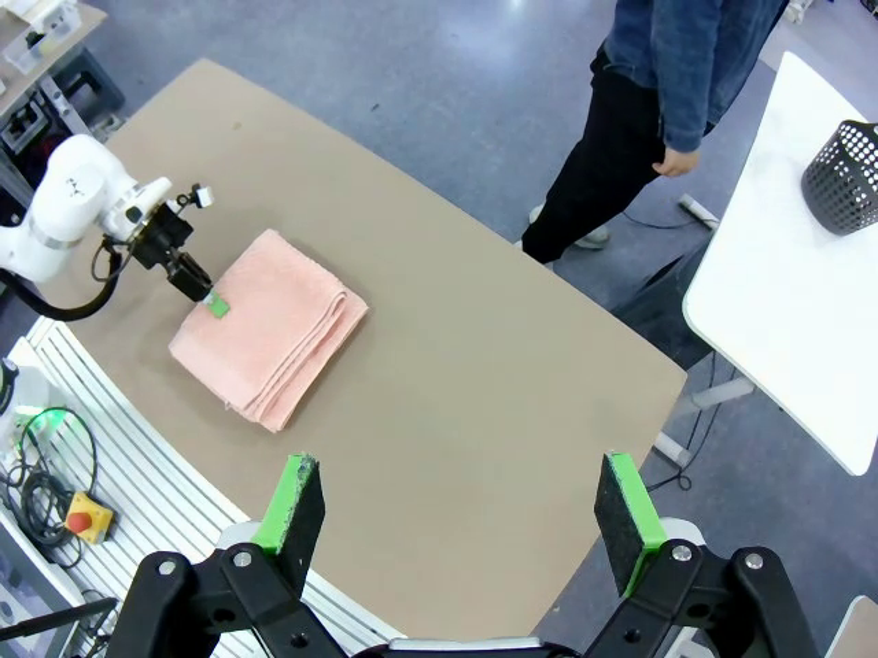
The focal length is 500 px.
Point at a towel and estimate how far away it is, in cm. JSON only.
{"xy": [273, 322], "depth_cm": 68.9}
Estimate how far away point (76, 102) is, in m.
1.86
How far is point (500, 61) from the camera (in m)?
2.10
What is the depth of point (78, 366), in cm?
83.8
